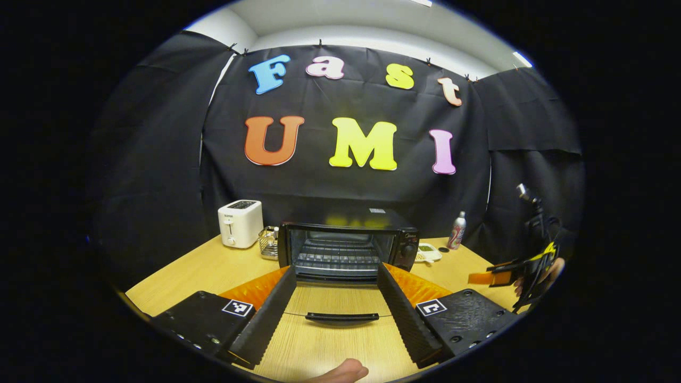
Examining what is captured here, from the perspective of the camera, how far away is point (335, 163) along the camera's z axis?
0.79 meters

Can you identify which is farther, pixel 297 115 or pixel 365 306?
pixel 297 115

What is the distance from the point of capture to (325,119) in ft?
2.52

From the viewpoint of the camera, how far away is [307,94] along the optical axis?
0.74m

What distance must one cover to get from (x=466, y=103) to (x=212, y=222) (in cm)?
179.9

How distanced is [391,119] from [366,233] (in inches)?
29.44

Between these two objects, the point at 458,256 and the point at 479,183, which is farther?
the point at 479,183

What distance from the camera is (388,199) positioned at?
810 millimetres

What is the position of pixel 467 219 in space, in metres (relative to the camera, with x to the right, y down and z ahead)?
(0.740, 0.162, 0.760)

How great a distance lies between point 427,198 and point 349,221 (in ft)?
1.95

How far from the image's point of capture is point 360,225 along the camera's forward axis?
0.37 meters

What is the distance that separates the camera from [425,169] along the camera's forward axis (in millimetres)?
793

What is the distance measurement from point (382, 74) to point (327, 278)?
1.16 metres

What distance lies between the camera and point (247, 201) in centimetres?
62.4

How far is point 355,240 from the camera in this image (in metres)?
0.56

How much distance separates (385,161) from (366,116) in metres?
0.28

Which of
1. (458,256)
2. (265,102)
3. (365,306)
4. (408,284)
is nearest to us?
(408,284)

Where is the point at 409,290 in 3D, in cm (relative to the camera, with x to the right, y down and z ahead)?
(4.7, 7.2, 8.9)

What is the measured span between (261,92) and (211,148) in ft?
1.44

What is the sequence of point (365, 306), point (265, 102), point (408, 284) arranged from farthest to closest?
point (265, 102) > point (365, 306) > point (408, 284)

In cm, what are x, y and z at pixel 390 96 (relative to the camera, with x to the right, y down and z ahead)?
(29.3, -62.7, 77.8)

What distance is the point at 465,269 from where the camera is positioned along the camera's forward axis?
1.334 ft

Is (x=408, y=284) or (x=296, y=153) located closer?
(x=408, y=284)
